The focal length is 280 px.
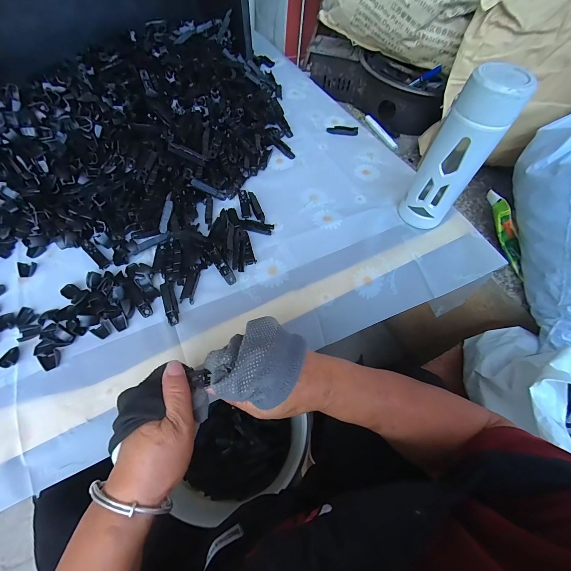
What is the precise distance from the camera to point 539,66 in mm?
568

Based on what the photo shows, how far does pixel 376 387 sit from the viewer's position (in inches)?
11.23

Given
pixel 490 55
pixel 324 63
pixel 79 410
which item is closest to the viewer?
pixel 79 410

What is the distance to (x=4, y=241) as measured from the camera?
16.50 inches

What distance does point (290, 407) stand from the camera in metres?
0.254

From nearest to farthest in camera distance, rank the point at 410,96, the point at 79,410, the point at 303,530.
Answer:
the point at 303,530, the point at 79,410, the point at 410,96

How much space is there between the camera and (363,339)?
3.073 feet

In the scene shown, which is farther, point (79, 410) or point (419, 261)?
point (419, 261)

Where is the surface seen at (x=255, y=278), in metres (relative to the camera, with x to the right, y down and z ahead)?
(-0.044, -0.011, 0.406)

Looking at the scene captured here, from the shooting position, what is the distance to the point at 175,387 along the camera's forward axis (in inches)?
9.34

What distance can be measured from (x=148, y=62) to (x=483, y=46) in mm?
664

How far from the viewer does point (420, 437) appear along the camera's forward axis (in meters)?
0.274

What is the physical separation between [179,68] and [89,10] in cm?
35.8

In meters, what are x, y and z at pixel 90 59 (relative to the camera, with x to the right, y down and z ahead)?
(-0.387, -0.448, 0.551)

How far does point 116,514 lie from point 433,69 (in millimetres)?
905

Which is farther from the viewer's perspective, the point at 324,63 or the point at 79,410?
the point at 324,63

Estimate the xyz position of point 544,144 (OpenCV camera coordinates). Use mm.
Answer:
(464, -253, 500)

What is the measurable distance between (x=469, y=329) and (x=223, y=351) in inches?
23.38

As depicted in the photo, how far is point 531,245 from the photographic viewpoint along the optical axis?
0.494 m

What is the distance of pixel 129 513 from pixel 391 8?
2.869 feet

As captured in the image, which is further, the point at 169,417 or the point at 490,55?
the point at 490,55

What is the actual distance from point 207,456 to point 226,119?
66.3 centimetres

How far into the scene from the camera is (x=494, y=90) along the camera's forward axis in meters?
0.291
